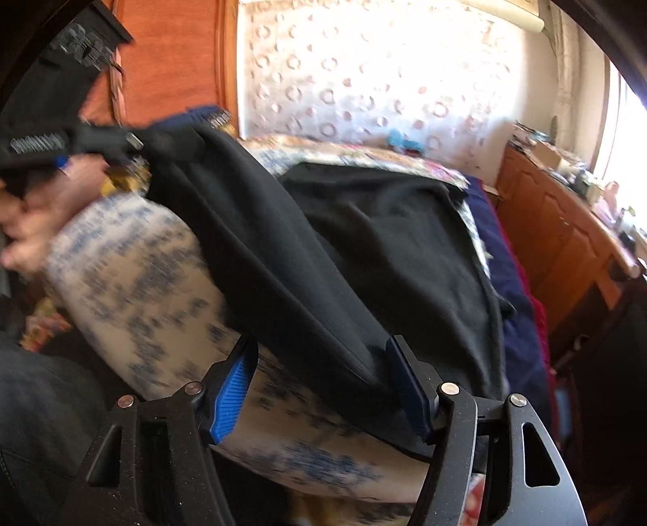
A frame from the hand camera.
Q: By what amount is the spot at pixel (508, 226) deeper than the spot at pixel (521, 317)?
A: 95 centimeters
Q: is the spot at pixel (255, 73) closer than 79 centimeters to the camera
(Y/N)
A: N
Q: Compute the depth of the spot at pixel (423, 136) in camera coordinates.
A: 168 centimeters
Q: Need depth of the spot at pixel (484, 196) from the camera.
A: 108 centimeters
